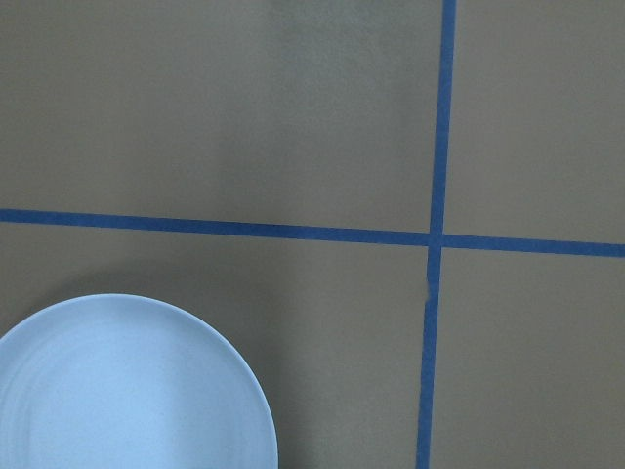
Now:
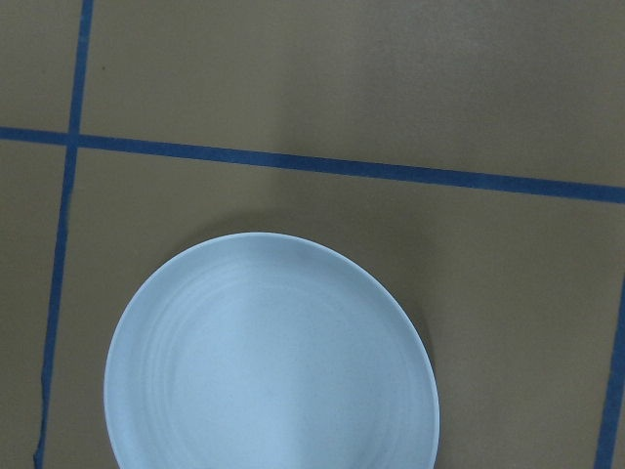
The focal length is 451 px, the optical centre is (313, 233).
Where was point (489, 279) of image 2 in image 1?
[321, 319]
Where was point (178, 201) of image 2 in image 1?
[27, 265]
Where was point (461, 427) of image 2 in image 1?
[306, 452]
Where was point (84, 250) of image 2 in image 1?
out of view
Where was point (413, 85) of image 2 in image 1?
[246, 152]
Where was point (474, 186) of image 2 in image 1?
[303, 238]
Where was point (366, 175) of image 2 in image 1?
[210, 232]
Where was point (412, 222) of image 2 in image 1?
[253, 273]
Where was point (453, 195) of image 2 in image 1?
[286, 247]
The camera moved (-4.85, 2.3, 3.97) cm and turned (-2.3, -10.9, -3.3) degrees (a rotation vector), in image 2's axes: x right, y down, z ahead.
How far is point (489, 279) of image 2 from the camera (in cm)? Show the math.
Match in image 1: (321, 319)
Lens distortion: small
With the camera's turn undone = (321, 319) rotated by (2.3, 10.9, 3.3) degrees = (403, 305)
Shift in x = 403 − 489 = -86 px
Pixels from centre = 403 − 313 = 90 px
Depth = (focal length × move right − pixels from centre × move ahead) / shift = (451 × (-4.85) − 90 × 3.97) / (-86) = (-2187.35 − 357.3) / (-86) = -2544.65 / (-86) = 29.6 cm
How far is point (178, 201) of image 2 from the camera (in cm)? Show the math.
Match in image 1: (27, 265)
Lens distortion: small
With the camera's turn undone = (27, 265) rotated by (2.3, 10.9, 3.3) degrees = (135, 232)
Shift in x = 135 − 178 = -43 px
Pixels from centre = 135 − 313 = -178 px
Depth = (focal length × move right − pixels from centre × move ahead) / shift = (451 × (-4.85) − (-178) × 3.97) / (-43) = (-2187.35 − (-706.66)) / (-43) = -1480.69 / (-43) = 34.4 cm
